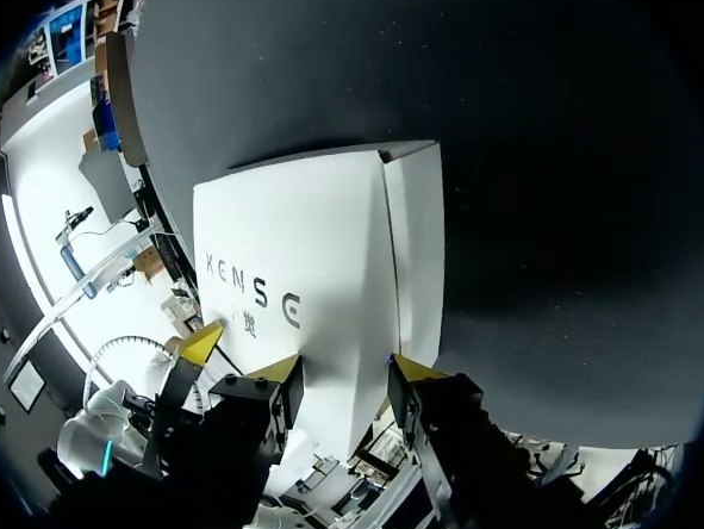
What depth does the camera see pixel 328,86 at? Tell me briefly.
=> Approximately 10.4 cm.
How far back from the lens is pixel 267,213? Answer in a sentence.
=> It's about 11.0 cm away.
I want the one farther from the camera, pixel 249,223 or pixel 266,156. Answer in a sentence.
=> Pixel 266,156 is more distant.
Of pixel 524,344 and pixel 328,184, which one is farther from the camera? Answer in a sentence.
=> Pixel 524,344 lies farther out.
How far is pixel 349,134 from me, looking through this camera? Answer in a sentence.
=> The camera is 11.4 cm from pixel 349,134.
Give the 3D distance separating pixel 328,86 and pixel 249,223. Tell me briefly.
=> Close to 8.2 cm.
